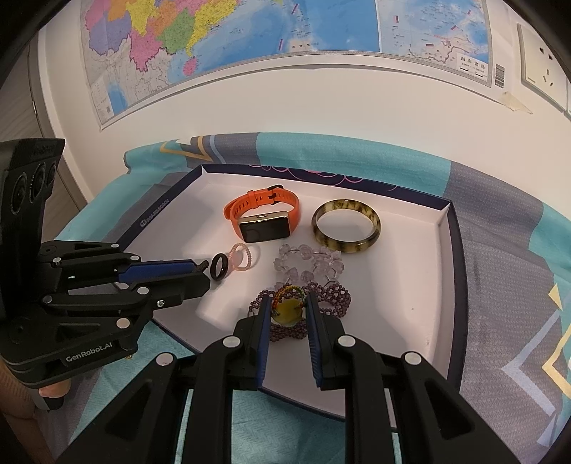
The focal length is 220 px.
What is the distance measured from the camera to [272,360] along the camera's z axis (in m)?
0.124

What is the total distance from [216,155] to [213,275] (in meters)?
0.241

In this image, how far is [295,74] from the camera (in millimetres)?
206

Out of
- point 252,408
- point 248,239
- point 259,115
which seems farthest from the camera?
point 259,115

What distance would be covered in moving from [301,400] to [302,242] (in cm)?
12.2

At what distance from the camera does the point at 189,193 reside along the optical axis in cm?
25.5

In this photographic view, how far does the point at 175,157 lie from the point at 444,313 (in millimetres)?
466

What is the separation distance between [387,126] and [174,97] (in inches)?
13.94

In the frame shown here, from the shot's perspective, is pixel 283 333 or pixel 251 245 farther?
pixel 251 245

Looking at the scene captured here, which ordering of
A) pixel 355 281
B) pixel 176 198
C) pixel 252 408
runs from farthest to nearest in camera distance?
pixel 176 198 → pixel 355 281 → pixel 252 408

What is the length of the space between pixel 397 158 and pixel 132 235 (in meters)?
0.308

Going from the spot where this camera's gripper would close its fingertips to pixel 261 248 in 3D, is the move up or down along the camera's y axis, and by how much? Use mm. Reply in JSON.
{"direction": "up", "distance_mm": 35}

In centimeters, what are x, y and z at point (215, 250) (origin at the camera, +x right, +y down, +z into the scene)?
(-6.5, 0.3, 19.3)

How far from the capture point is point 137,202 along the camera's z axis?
28.6cm

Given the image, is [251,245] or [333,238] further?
[251,245]

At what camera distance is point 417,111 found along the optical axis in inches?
6.98

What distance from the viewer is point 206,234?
0.208 meters

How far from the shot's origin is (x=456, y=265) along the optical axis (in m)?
0.125

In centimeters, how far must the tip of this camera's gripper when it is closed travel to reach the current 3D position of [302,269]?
3.8

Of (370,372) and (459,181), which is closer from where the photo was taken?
(370,372)

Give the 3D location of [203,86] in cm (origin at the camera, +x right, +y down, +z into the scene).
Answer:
(-13.1, -25.3, 25.7)

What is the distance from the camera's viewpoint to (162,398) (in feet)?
0.151

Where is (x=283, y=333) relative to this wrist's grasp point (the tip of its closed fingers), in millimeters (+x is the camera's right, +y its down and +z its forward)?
(-3, 18, 2)

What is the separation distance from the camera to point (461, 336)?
0.286 ft

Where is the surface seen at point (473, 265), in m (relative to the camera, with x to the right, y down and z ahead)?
(0.167, 0.017, 0.142)

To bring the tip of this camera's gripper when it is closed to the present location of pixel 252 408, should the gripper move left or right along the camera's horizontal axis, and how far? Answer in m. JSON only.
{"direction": "left", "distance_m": 0.021}

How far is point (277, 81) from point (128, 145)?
480 millimetres
